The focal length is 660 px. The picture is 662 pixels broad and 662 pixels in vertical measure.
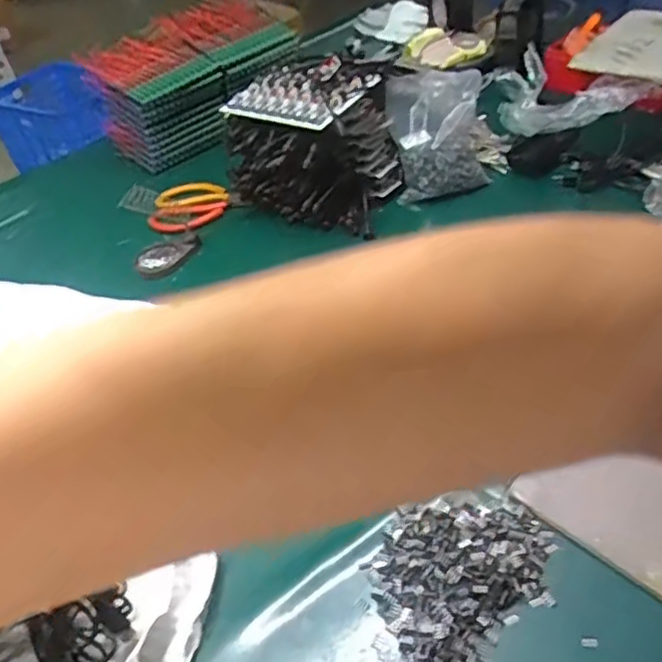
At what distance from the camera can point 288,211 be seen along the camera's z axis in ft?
2.579

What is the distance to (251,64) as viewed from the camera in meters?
0.898

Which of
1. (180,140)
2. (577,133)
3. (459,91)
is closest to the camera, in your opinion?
(459,91)

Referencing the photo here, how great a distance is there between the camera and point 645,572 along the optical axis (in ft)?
1.469

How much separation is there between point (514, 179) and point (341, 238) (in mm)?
214

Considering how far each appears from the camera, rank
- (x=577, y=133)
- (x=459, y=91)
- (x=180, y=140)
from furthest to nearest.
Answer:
(x=180, y=140), (x=577, y=133), (x=459, y=91)

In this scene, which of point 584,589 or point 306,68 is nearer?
point 584,589

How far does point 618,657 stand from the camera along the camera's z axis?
1.399 feet

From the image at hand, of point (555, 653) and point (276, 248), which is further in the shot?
point (276, 248)

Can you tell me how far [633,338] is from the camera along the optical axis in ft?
0.583

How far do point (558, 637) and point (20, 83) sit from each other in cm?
235.0

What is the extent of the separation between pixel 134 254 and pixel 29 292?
29.0cm

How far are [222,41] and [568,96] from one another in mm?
444

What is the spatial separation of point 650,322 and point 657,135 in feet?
2.280

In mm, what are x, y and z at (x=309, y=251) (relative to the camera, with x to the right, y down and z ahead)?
(-25, -92, 763)

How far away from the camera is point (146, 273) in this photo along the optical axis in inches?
30.26

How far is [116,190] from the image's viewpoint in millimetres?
972

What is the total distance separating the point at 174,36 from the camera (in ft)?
2.964

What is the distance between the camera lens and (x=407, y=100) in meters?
0.711

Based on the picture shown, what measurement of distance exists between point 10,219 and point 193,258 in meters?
0.301

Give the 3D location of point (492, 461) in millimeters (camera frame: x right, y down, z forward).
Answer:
(44, 35, 178)

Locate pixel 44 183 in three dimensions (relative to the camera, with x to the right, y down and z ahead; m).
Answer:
(-0.404, -0.208, 0.926)

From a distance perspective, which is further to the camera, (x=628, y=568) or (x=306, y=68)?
(x=306, y=68)
